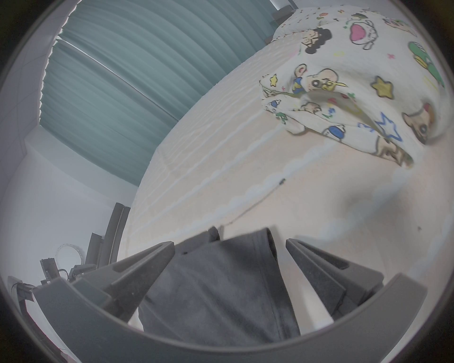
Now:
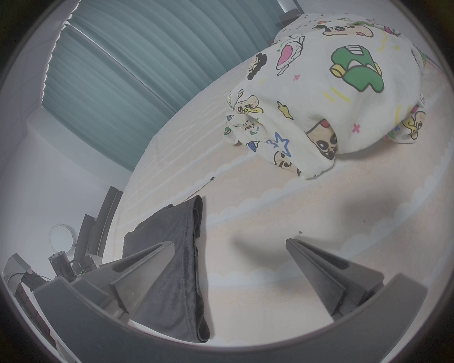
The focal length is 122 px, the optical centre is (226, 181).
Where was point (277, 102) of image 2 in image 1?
[376, 77]
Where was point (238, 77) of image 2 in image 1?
[250, 73]
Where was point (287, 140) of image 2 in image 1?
[393, 122]
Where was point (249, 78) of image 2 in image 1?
[309, 52]
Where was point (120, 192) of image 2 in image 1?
[127, 208]
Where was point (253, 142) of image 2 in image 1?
[335, 127]
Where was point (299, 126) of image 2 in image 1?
[399, 107]
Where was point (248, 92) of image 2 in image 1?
[316, 66]
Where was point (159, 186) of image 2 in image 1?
[180, 200]
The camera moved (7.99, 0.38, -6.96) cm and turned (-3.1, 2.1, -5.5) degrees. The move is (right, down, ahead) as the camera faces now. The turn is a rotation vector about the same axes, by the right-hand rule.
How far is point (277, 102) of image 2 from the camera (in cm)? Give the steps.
Same point in image 1: (376, 77)
Lens distortion: too large to triangulate
Depth ≈ 10.5 cm
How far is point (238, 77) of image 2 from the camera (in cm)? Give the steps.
Same point in image 1: (250, 73)
Lens distortion: too large to triangulate
Depth ≈ 47.0 cm
